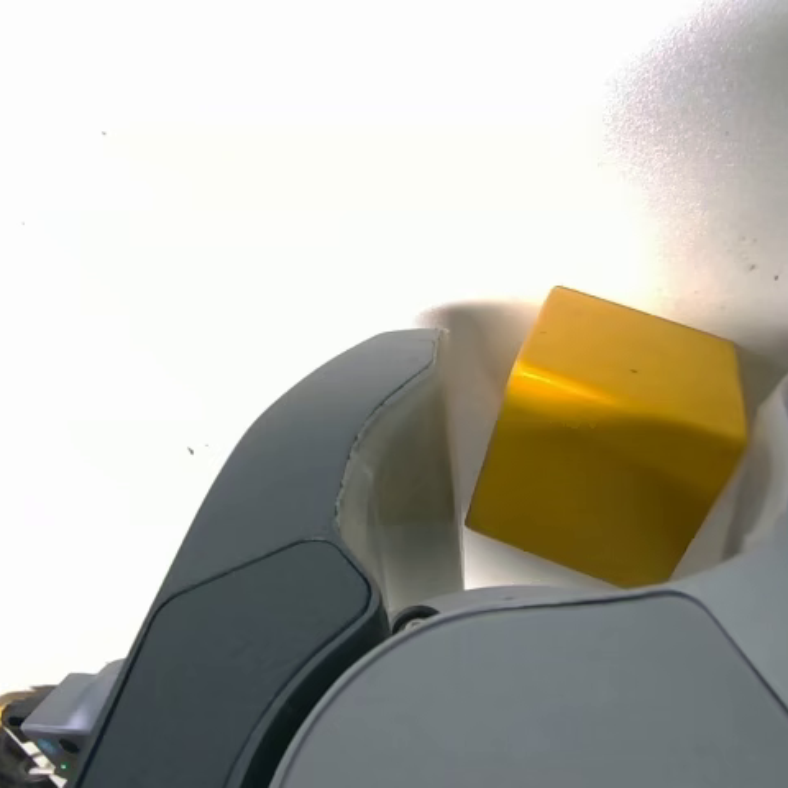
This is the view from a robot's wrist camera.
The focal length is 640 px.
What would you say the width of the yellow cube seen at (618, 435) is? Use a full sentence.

The width across the yellow cube seen at (618, 435) works out to 3.9 centimetres.

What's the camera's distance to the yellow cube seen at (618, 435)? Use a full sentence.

The distance between the lens and the yellow cube seen at (618, 435) is 10.7 centimetres.

